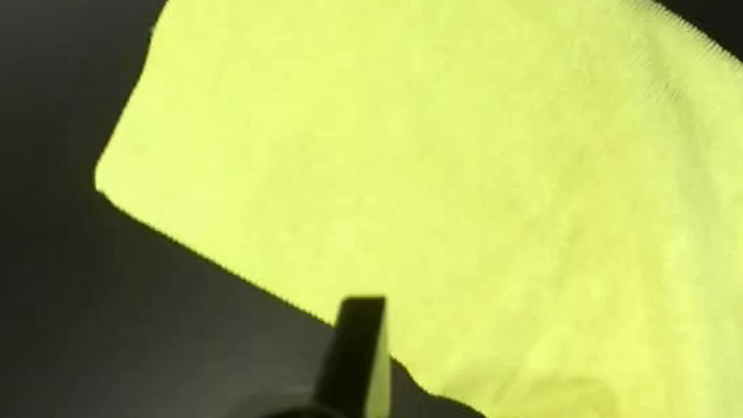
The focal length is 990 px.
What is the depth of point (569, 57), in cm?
37.5
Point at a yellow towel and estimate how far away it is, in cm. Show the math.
Location: (438, 127)
Endpoints: (430, 391), (694, 29)
Span in the image = √((694 − 430)² + (391 − 29)²) = 448 px
Physical span ≈ 17.6 cm
Depth = focal length × physical span ÷ span in the image = 990 × 17.6 ÷ 448 = 38.9 cm
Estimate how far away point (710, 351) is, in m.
0.38
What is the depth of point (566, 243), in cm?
38.4
